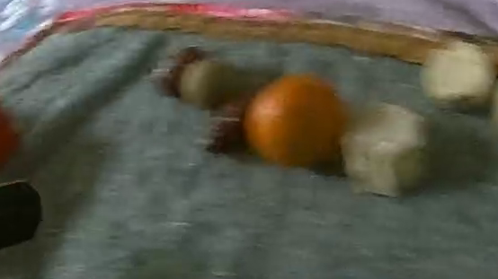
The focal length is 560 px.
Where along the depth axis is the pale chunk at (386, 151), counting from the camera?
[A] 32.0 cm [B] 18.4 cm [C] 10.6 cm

[B] 18.4 cm

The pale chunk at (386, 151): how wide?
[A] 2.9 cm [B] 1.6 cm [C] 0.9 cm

[A] 2.9 cm

